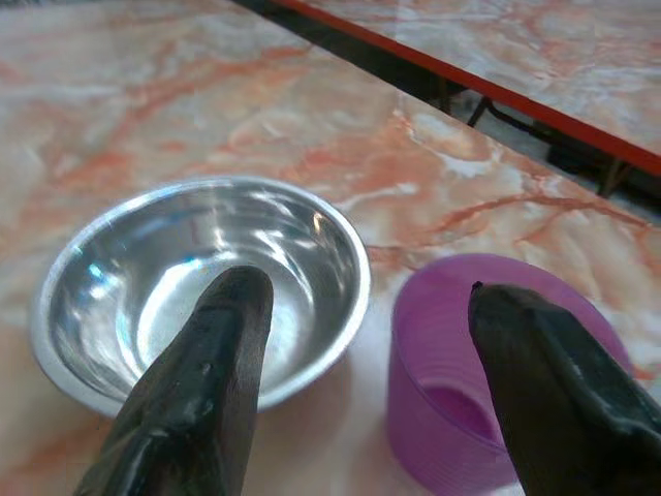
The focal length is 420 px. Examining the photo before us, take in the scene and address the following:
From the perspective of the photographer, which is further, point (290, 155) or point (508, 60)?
point (508, 60)

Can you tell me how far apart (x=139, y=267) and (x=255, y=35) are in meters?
0.483

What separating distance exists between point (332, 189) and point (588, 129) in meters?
0.292

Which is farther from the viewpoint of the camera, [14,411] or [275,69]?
[275,69]

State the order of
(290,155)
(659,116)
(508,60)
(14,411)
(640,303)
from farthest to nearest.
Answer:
(508,60) > (659,116) > (290,155) > (640,303) > (14,411)

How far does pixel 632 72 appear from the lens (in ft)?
1.755

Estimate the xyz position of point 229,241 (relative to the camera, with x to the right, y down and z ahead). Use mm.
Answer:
(-61, -1, 244)

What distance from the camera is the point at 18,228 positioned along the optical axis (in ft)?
0.906

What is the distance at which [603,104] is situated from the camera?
0.459 meters

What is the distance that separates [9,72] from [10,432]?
1.463 ft

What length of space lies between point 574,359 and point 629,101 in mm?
532

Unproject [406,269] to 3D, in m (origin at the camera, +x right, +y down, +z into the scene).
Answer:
(0.047, 0.016, 0.265)

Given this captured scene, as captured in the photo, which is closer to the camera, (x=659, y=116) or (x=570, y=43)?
(x=659, y=116)

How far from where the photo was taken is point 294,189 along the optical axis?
23.4cm

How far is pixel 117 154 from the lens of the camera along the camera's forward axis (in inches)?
13.71

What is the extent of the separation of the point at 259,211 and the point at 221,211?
2.2 cm

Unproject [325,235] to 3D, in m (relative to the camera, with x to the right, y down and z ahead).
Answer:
(-0.004, -0.005, 0.222)

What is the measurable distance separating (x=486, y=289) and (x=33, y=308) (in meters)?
0.178

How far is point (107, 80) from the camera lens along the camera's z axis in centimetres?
45.8

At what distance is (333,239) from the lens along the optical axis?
0.218 m

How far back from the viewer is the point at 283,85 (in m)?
0.468

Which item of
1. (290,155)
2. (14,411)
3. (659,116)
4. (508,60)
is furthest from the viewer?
(508,60)

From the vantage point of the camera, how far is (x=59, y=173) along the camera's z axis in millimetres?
325
